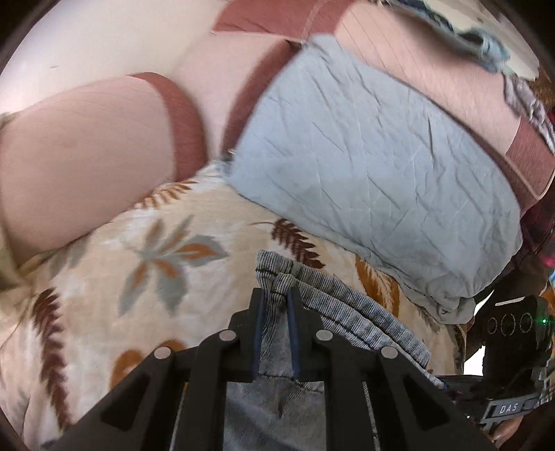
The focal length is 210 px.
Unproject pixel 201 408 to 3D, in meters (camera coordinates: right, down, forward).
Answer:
(-0.020, 0.046, 0.042)

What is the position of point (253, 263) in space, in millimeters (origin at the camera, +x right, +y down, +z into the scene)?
(-29, 34, 296)

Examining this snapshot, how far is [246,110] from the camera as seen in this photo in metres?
0.392

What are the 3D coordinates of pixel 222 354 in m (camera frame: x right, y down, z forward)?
(-0.018, 0.041, 0.067)

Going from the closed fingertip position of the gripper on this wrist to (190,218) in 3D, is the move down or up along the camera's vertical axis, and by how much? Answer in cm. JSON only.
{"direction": "up", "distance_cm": 6.7}

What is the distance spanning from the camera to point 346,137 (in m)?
0.317

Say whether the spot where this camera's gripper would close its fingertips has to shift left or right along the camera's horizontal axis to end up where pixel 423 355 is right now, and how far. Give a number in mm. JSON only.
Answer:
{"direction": "right", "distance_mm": 114}

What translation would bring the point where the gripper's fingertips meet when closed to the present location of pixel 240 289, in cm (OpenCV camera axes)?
(-4.1, 2.8, 13.0)

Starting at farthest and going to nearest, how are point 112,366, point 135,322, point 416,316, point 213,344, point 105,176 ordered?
point 416,316, point 105,176, point 135,322, point 112,366, point 213,344

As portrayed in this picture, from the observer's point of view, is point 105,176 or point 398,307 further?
point 398,307

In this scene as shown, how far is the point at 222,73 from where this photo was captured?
374 millimetres

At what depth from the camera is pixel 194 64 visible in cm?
39.2

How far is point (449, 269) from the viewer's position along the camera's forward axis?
28.8 cm

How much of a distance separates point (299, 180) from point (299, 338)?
321mm

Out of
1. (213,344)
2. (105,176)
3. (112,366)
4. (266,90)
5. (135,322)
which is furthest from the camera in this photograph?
(266,90)

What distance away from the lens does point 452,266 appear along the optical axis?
284 millimetres

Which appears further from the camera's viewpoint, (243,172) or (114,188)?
(243,172)

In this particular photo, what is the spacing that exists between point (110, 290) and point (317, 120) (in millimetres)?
403

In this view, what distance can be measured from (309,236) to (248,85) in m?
0.345

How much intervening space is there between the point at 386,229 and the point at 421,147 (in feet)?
0.518

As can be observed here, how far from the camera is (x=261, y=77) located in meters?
0.361

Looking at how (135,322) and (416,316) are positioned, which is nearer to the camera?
(135,322)

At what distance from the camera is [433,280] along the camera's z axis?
12.21 inches

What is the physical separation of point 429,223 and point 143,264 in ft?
1.447

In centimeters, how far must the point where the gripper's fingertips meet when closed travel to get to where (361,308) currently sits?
6.5

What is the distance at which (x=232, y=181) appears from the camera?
1.307 ft

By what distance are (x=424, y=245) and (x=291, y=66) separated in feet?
1.364
